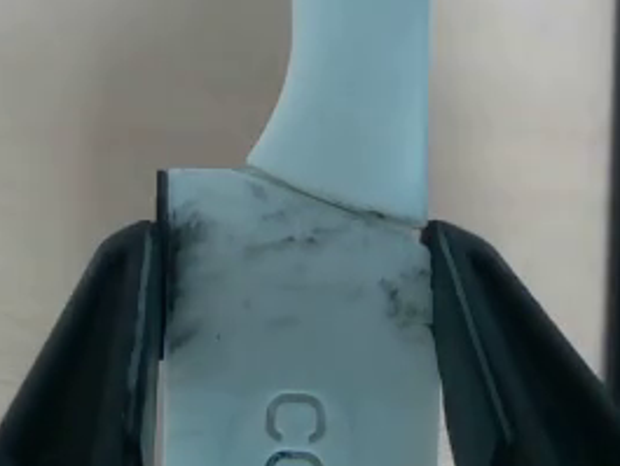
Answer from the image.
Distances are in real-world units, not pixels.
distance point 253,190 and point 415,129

Just about 1.3 inches.

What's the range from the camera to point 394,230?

It's 5.5 inches away.

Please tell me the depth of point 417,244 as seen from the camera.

It's 5.5 inches away.

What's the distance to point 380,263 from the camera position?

I'd estimate 5.5 inches.

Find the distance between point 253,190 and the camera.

Depth: 5.5 inches.

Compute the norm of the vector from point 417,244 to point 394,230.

Roughly 0.2 inches in a straight line.

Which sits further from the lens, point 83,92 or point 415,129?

I think point 83,92.

